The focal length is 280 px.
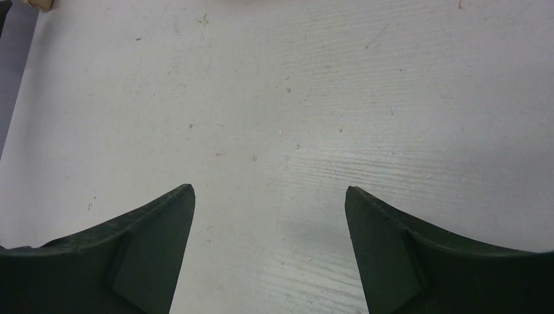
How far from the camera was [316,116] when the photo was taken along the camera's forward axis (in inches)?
9.16

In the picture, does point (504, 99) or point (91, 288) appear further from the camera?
point (504, 99)

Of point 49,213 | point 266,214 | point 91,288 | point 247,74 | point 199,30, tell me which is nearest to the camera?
point 91,288

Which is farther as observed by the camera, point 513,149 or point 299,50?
point 299,50

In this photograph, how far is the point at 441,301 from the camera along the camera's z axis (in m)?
0.07

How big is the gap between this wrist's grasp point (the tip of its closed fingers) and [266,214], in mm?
95

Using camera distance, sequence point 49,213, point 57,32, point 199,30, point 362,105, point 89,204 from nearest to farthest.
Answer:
point 362,105
point 199,30
point 89,204
point 49,213
point 57,32

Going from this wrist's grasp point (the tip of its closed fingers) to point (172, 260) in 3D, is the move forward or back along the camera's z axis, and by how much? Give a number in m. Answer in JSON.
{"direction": "back", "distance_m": 0.033}

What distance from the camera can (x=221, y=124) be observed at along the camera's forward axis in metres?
0.28

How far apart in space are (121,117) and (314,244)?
0.31 m

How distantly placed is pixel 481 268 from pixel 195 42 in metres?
0.34

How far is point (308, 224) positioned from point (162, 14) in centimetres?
33.3

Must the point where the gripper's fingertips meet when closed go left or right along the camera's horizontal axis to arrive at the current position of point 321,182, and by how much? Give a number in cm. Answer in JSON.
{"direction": "right", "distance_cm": 3.9}

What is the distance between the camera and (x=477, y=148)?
17.3cm

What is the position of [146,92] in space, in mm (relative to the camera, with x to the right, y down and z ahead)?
(-163, -81, 358)

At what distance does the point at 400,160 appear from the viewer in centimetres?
19.5

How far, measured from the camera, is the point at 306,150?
0.23 meters

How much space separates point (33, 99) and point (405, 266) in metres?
0.70

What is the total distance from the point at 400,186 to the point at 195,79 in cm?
23.9

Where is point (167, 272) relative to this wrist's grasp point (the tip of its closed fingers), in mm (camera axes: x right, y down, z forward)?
(-39, 27, -38)

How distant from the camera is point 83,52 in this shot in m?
0.47

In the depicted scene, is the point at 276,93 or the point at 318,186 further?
the point at 276,93

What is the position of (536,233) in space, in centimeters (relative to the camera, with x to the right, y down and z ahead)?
(14.3, 4.2, 15.3)

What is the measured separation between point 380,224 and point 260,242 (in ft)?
0.50

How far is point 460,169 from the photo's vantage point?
17.6 centimetres

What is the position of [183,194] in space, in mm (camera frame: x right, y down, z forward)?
(-42, 18, 131)

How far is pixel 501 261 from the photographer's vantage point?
0.05 meters
